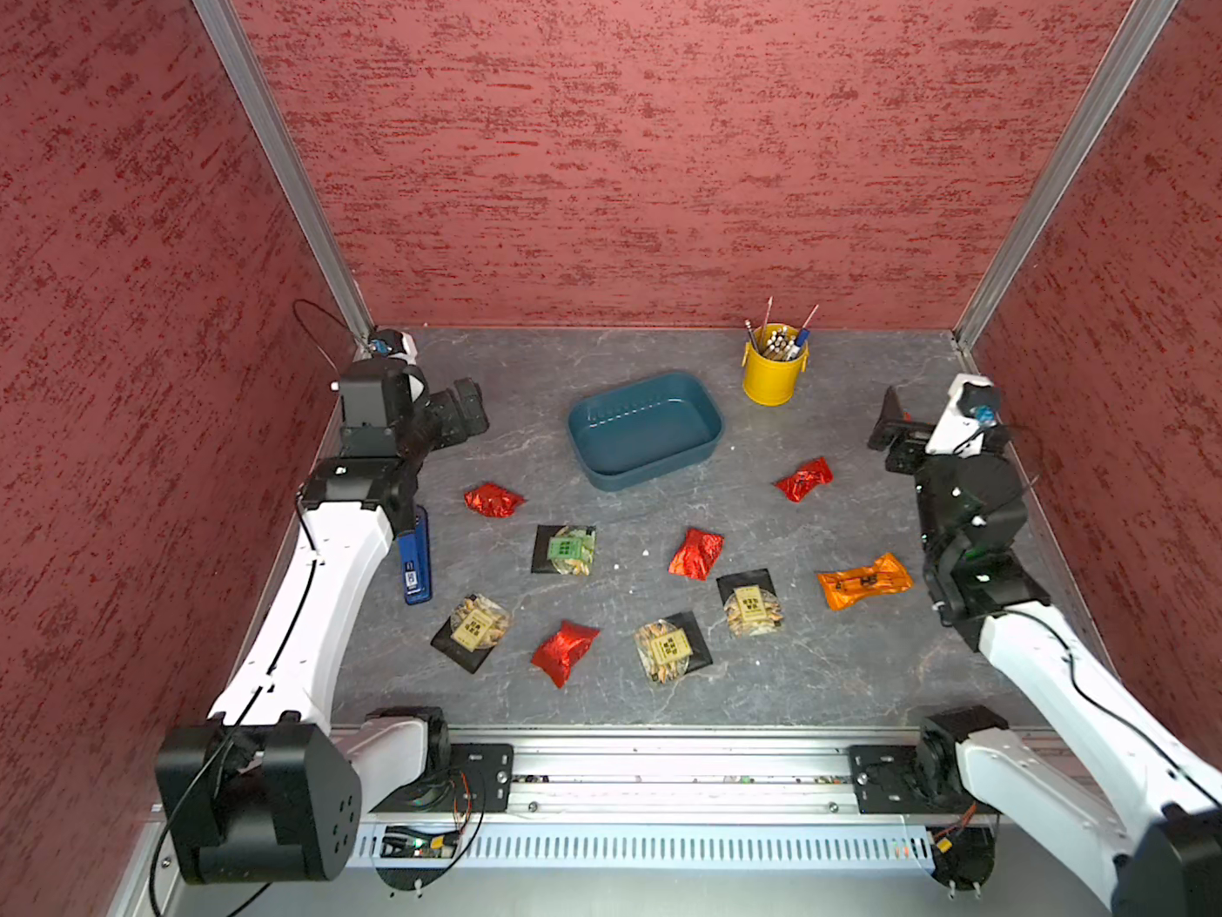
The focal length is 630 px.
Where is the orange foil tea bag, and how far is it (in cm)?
(839, 589), 88.3 cm
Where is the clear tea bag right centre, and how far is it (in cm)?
(751, 606), 88.9 cm
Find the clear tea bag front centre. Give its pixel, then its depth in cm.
(664, 650), 85.1 cm
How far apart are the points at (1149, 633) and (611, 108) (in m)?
1.03
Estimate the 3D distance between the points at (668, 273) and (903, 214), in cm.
41.1
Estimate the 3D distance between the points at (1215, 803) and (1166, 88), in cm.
82.3
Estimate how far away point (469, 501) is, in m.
0.96
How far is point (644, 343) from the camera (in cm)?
122.1
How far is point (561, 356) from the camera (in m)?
1.20
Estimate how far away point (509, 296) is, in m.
1.21
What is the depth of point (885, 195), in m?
1.03
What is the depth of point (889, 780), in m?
0.75
